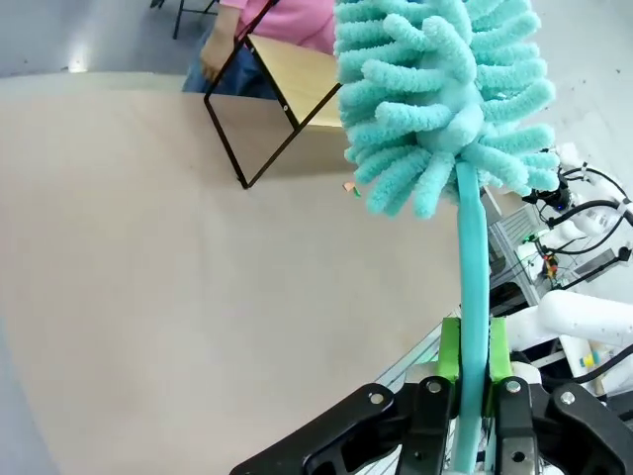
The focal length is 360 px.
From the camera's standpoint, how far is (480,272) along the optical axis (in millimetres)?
114

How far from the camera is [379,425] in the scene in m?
0.09

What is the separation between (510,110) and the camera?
11.7cm

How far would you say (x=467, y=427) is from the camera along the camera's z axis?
4.20 inches
